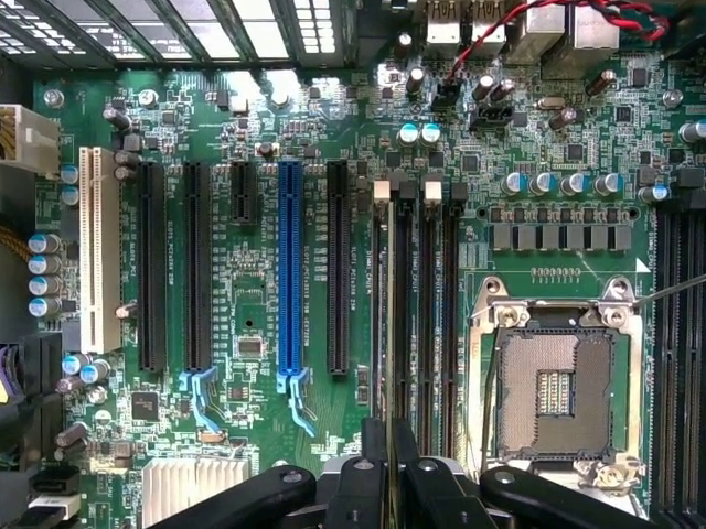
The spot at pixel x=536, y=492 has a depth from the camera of 3.5 inches.
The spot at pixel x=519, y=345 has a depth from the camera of 7.5 inches.
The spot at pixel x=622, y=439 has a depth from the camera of 7.5 inches.
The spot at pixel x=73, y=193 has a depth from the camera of 7.3 inches.
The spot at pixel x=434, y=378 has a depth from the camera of 7.5 inches.
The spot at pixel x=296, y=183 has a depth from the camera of 7.2 inches.
